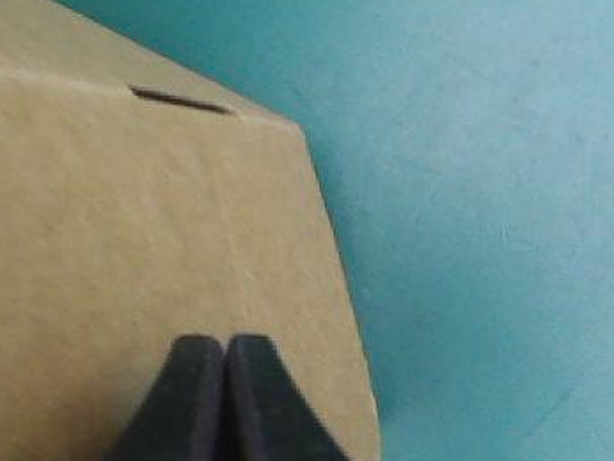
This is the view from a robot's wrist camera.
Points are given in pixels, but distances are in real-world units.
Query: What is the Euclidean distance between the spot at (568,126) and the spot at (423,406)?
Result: 101 millimeters
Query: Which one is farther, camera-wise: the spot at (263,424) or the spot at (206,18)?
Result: The spot at (206,18)
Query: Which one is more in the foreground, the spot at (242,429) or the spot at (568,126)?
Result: The spot at (242,429)
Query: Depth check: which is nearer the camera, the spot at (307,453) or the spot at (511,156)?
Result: The spot at (307,453)
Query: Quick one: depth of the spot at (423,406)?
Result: 295 millimeters
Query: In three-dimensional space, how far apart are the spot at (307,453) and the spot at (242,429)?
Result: 8 millimeters
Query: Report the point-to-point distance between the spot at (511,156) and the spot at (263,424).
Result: 214 millimeters
